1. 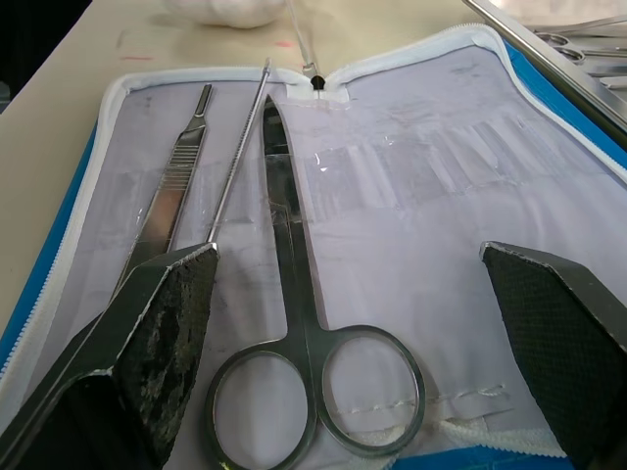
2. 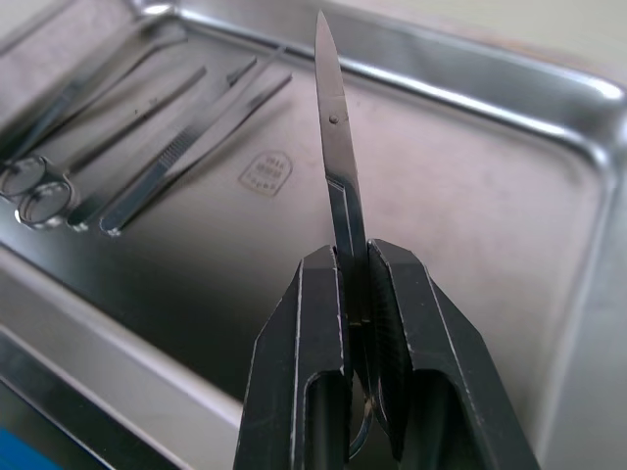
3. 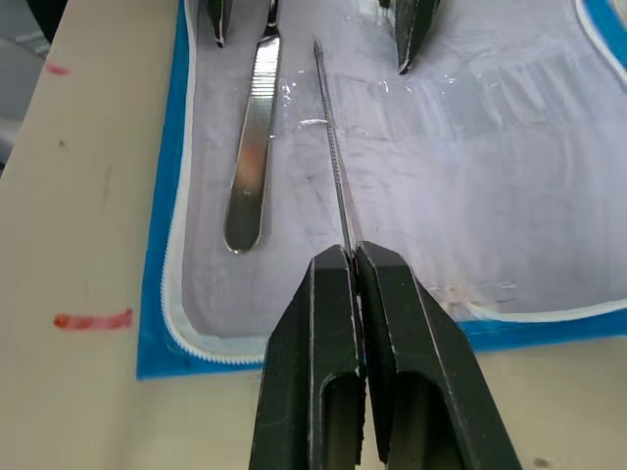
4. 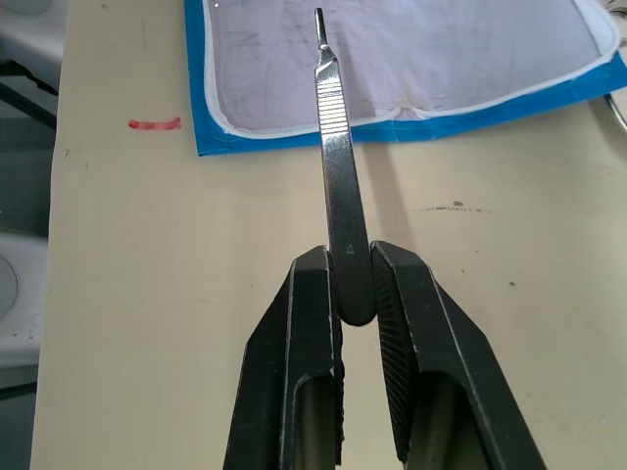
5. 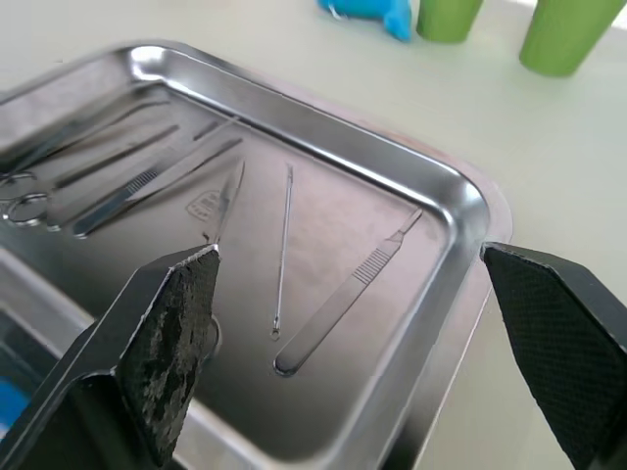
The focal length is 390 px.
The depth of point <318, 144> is 25.9 centimetres.
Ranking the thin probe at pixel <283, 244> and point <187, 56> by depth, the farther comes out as point <187, 56>.
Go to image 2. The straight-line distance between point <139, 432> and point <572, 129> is 20.4 centimetres.
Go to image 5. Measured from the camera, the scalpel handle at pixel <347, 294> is 19.3 centimetres away.
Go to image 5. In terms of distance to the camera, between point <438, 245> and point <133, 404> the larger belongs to point <438, 245>.
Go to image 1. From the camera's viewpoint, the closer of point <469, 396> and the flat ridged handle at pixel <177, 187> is point <469, 396>.
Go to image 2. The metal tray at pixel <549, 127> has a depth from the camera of 17.1 centimetres.
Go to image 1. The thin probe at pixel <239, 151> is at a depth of 13.0 centimetres.
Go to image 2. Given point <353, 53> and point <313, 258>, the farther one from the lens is point <353, 53>.
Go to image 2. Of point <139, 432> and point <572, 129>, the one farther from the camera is point <572, 129>.
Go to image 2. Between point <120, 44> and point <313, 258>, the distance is 20.9 centimetres.
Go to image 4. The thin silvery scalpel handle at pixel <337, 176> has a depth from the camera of 10.9 centimetres.
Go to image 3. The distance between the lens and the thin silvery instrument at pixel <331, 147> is 14.1 centimetres.
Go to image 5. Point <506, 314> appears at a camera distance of 9.2 centimetres.
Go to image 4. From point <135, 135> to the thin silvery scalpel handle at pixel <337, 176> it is 10.1 centimetres.
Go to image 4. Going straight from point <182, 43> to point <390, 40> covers 9.6 centimetres.
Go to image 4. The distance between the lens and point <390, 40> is 17.9 centimetres.
